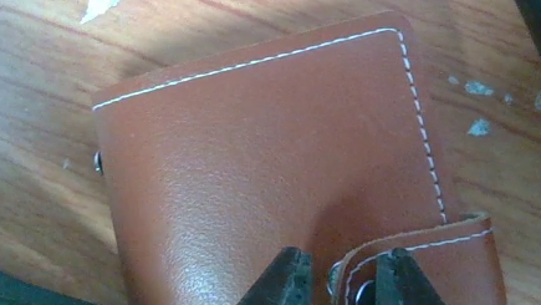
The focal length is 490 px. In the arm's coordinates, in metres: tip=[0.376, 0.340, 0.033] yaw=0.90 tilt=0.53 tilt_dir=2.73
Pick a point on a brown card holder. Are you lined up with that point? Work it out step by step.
Brown card holder: at (295, 141)
Where the gripper would land: (360, 244)
Offset right in the image ≈ -0.016 m
Offset up in the image ≈ 0.025 m
Image right, in the arm's axes = (cos(yaw), sin(yaw)) = (cos(0.90), sin(0.90)) = (0.622, 0.783)
Image up, in the arm's axes = (-sin(yaw), cos(yaw)) = (-0.783, 0.622)
Move = offset right × image right + offset up × image up = -0.016 × (0.622, 0.783) + 0.025 × (-0.783, 0.622) = (-0.030, 0.003) m
New position = tip + move = (0.376, 0.340) + (-0.030, 0.003) = (0.346, 0.343) m
Distance to move = √((-0.030)² + 0.003²) = 0.030 m
Lined up (within 0.02 m)? 0.030 ≥ 0.02, so no
